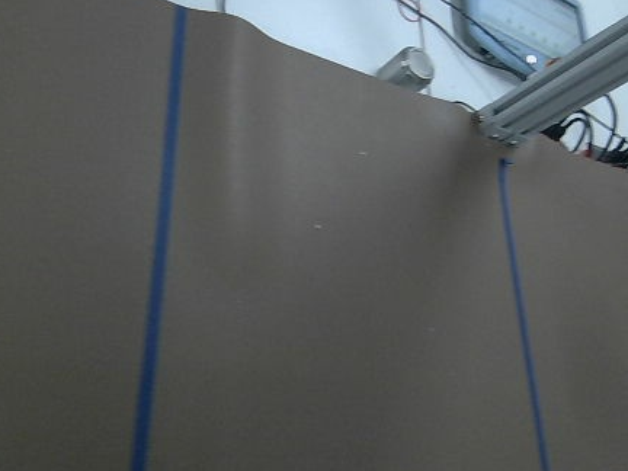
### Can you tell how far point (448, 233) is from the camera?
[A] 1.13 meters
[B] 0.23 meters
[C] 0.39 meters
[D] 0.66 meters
[D]

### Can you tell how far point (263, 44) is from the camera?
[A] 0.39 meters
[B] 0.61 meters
[B]

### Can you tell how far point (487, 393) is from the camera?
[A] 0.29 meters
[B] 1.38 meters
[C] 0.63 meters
[C]

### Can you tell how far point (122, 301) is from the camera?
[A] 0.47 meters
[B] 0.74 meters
[A]

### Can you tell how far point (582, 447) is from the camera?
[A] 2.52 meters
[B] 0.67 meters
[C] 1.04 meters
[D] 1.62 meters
[B]

